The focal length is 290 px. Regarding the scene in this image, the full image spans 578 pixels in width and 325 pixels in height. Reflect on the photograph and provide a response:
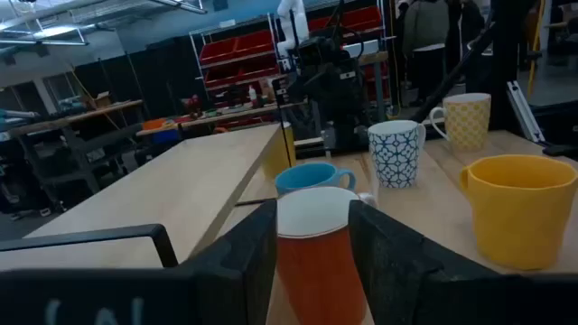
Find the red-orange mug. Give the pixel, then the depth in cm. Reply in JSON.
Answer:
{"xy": [312, 257], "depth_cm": 22.7}

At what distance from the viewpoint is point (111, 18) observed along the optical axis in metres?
4.313

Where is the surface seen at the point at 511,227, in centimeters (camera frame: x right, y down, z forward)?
(21.6, 6.1, 28.4)

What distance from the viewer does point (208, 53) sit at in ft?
11.136

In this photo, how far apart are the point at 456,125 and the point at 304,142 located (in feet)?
1.348

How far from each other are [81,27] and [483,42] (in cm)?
539.8

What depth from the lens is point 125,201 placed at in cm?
30.0

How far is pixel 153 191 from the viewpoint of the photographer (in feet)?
1.017

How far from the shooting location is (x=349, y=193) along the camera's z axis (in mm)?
271

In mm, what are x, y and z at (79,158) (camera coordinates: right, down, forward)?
(-2070, -70, 2836)

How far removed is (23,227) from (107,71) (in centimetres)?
227.9

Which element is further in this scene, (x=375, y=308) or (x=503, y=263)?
(x=503, y=263)

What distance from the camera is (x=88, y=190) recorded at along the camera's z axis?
3260 mm

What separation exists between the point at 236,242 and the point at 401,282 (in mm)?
41

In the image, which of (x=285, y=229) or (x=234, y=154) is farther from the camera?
(x=234, y=154)

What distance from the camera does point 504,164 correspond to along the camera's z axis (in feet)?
1.087

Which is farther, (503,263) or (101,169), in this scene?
(101,169)

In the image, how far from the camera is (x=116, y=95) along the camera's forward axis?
4124 mm
